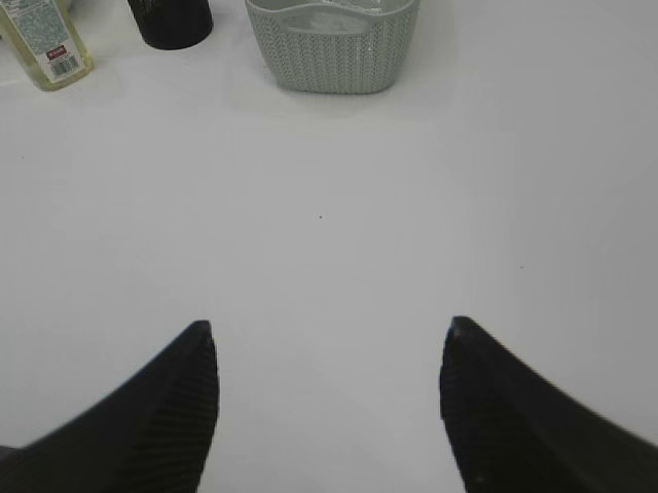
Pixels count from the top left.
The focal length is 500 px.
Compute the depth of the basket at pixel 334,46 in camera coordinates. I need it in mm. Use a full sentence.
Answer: The basket at pixel 334,46 lies at roughly 427 mm from the camera.
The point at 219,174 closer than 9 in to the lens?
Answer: No.
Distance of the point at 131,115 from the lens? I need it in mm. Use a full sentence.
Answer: Looking through the camera, the point at 131,115 is about 482 mm away.
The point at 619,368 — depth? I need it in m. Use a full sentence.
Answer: The estimated depth of the point at 619,368 from the camera is 0.326 m.
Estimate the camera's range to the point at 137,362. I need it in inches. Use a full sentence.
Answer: From the lens, the point at 137,362 is about 13.5 in away.
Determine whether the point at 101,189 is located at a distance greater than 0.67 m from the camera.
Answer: No.
